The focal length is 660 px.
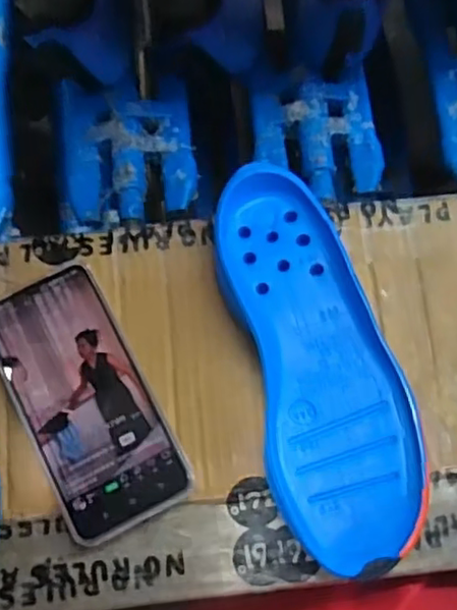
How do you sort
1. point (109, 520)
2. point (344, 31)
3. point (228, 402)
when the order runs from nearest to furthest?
point (109, 520) < point (228, 402) < point (344, 31)

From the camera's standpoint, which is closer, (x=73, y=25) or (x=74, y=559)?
(x=74, y=559)

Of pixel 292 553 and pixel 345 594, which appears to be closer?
pixel 292 553

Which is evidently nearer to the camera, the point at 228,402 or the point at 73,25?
the point at 228,402

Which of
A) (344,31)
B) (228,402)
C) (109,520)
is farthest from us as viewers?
(344,31)

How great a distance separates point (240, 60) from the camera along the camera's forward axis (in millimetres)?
514

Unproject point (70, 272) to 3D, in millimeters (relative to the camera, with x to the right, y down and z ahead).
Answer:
(-99, -19, 427)

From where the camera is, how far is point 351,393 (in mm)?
383

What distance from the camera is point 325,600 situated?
1.379 ft

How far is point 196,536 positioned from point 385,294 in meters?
0.192

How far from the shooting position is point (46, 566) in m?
0.384

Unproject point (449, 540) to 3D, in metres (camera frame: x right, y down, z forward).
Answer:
(0.132, 0.141, 0.374)

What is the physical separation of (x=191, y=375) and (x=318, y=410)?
0.084 metres

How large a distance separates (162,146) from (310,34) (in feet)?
0.445

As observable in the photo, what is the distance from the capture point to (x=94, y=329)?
411mm

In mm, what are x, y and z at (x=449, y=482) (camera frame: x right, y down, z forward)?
(135, 109, 385)

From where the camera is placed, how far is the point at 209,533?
38.4 centimetres

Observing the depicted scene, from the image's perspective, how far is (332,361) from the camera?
38.8cm

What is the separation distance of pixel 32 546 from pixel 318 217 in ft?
0.867

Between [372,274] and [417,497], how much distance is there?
5.78 inches

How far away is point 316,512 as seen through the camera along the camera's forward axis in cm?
36.0

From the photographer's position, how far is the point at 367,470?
1.212 feet

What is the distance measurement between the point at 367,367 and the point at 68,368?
181 mm
